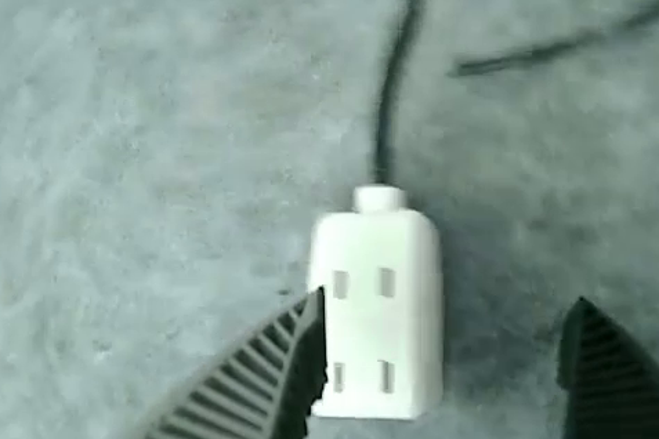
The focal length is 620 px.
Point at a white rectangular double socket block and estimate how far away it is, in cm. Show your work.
Location: (376, 261)
Opposite edges: (375, 185), (375, 417)
Size in pixels = 417 − 185 = 232 px
Physical size ≈ 5.7 cm
Distance from the camera = focal length × physical size / size in pixels = 620 × 5.7 / 232 = 15.2 cm
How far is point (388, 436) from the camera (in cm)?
16.2
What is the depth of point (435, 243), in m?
0.156
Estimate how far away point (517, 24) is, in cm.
17.0
